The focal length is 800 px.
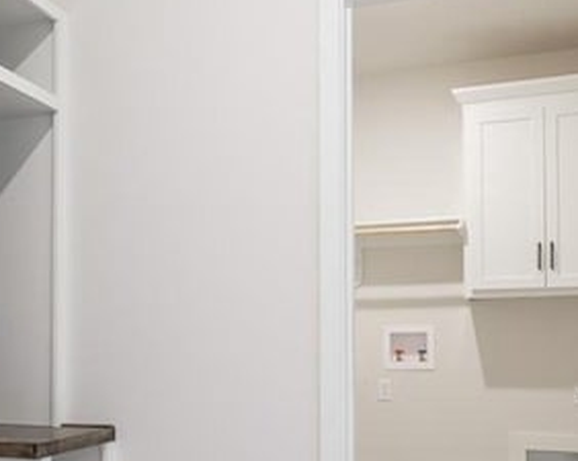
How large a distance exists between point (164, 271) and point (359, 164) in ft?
9.66

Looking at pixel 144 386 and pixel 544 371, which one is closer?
pixel 144 386

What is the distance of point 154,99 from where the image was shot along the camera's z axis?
7.65ft

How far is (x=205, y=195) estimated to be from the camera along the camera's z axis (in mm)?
2250

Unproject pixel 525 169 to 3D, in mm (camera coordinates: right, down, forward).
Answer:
(1205, -296, 4484)

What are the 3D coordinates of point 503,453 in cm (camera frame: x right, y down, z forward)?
(121, 128, 466)

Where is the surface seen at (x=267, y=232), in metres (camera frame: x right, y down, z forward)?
(-0.06, 0.01, 2.20)

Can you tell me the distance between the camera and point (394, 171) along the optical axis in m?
4.98

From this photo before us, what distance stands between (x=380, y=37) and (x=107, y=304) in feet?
9.06

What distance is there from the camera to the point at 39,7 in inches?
90.7

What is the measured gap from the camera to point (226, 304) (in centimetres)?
220

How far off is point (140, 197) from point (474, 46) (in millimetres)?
2958

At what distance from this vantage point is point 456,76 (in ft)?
16.3

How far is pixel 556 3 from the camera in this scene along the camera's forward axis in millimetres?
4223

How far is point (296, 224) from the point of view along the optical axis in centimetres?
218

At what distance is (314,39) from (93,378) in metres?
1.12

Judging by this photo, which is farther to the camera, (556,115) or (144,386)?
(556,115)

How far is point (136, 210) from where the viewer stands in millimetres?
2296

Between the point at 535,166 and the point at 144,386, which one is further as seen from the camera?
the point at 535,166

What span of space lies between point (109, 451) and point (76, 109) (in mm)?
1019

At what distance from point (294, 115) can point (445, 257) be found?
2.89 m
